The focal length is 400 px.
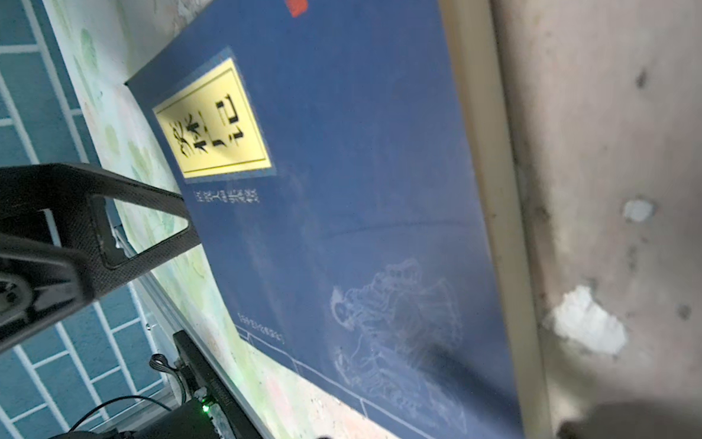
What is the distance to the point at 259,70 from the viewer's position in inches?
4.46

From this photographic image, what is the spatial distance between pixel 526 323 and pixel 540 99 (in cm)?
4.1

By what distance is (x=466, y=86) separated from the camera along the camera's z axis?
64 millimetres

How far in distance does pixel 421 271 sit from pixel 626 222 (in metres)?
0.041

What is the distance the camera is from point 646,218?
56 millimetres

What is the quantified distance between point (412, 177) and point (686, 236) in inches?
1.88

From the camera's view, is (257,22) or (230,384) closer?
(257,22)

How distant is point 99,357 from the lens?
0.641 metres

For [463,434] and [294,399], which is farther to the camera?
[294,399]

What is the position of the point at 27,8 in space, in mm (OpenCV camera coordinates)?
(-302, -191, 472)

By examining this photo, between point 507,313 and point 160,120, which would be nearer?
point 507,313

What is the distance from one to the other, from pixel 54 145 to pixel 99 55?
9.71 inches

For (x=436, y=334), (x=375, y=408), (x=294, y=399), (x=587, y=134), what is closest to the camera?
(x=587, y=134)

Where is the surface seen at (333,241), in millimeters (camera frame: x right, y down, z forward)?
(-3, 6, 112)

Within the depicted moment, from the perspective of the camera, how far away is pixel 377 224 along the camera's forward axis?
0.093 meters

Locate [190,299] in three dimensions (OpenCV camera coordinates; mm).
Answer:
(-127, 64, 369)

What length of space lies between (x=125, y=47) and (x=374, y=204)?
23.6 cm

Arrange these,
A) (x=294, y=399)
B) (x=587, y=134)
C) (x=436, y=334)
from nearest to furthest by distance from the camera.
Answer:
(x=587, y=134) < (x=436, y=334) < (x=294, y=399)

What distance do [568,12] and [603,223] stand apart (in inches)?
1.31

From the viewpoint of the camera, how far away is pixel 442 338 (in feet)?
0.287

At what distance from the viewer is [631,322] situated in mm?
63

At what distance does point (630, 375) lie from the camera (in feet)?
0.217

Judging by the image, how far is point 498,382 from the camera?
7.7 cm
